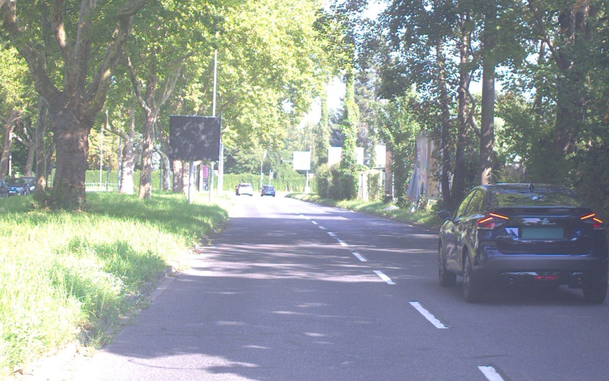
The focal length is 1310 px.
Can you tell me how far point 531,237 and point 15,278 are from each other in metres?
6.35

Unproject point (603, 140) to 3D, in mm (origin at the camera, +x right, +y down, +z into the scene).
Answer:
(5986, -986, 26326)

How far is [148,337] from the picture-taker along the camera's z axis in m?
13.0

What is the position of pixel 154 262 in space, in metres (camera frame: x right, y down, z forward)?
(-2.21, 1.06, 19.36)

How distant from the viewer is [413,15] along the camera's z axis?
3947cm

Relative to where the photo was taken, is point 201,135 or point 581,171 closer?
point 581,171

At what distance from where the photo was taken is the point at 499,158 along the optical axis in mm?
37701

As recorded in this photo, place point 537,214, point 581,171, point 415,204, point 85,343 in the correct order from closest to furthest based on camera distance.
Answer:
point 85,343 < point 537,214 < point 581,171 < point 415,204

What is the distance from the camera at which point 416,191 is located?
6004cm

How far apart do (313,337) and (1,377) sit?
482cm

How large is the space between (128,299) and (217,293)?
4.00 meters

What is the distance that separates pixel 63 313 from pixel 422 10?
2883cm

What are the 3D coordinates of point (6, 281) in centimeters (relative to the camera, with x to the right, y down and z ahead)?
(-271, 82, 1190)

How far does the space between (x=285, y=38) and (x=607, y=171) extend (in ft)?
102

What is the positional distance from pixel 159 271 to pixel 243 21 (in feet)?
114

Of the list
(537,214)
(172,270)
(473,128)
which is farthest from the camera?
(473,128)

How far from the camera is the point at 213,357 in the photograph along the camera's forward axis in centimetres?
1190

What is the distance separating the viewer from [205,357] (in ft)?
38.5

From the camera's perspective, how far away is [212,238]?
102ft

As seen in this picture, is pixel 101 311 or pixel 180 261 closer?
pixel 101 311

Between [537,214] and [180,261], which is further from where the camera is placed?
[180,261]

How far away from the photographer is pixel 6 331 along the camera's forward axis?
1020 cm

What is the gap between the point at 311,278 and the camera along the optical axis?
68.5 feet
